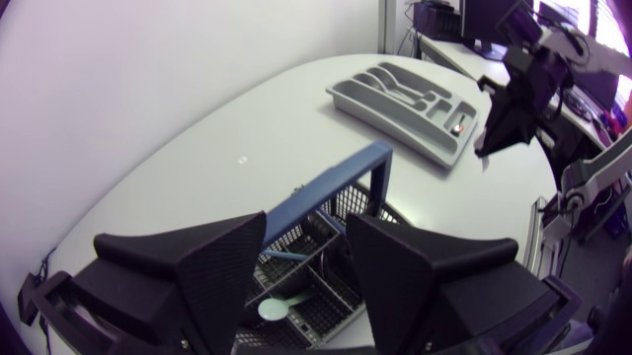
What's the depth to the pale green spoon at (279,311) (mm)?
169 millimeters

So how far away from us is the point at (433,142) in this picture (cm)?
45.9 centimeters

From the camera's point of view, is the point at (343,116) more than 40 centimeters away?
yes

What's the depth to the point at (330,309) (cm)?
25.9 centimeters

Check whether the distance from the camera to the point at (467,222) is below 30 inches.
yes

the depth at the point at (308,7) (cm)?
72.8 centimeters

